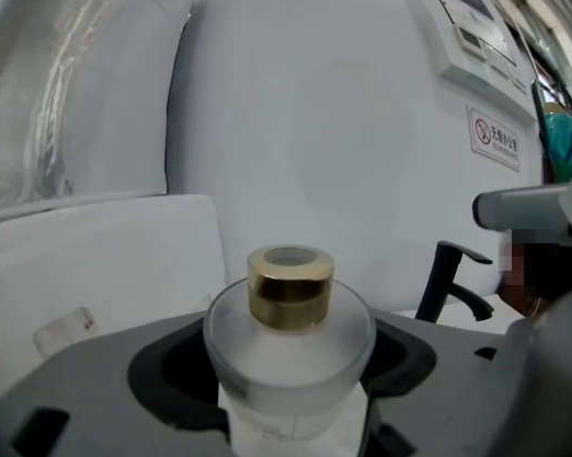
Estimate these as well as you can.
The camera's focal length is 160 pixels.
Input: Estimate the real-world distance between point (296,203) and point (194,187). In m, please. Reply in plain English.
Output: approx 0.207 meters
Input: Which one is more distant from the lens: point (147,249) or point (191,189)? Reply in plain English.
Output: That would be point (191,189).
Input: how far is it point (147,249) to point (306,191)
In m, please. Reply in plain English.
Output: It's about 0.249 meters.
